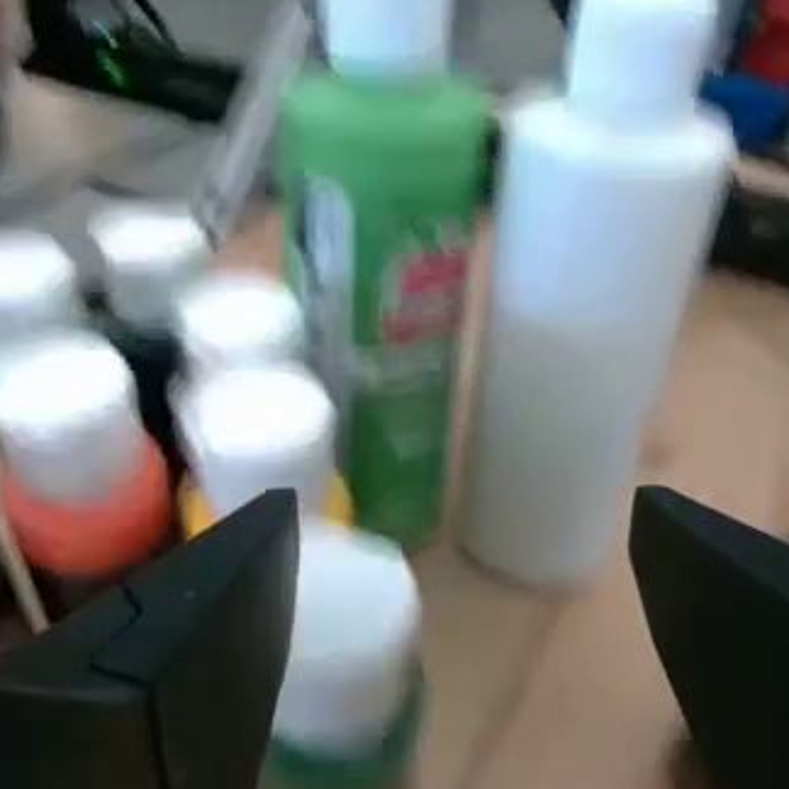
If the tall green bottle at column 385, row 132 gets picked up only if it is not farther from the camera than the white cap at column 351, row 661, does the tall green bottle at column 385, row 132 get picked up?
no

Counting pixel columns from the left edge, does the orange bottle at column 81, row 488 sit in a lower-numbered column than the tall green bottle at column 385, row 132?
yes

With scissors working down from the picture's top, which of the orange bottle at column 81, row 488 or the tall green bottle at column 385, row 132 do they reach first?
the tall green bottle

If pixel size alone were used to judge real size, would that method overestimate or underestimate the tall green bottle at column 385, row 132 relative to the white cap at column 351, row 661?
underestimate

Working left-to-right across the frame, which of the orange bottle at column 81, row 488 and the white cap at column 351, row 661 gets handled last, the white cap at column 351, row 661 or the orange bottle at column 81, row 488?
the white cap

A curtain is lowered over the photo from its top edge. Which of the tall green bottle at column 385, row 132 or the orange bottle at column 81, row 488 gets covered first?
the tall green bottle

